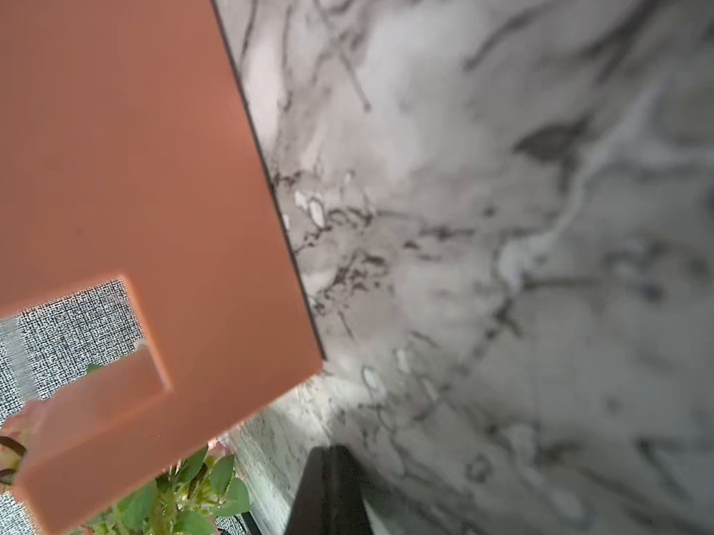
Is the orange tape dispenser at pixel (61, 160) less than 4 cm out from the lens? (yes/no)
no
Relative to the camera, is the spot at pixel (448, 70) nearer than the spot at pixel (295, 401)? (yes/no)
yes
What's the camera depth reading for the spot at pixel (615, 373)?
3.6 cm
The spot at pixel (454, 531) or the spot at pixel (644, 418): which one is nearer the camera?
the spot at pixel (644, 418)
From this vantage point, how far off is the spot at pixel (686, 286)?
3.0 cm
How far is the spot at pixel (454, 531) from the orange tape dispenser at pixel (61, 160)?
9.3 cm
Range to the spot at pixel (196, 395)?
6.7 cm
